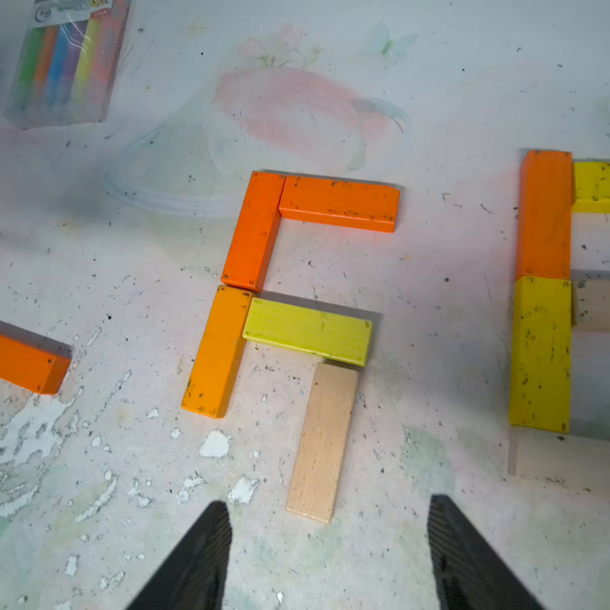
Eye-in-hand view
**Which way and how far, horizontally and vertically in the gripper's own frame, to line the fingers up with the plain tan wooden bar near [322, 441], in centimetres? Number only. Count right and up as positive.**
-0.1, -8.1

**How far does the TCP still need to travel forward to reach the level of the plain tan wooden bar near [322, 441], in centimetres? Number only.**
10.4

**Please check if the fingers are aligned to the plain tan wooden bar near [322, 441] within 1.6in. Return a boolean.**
False

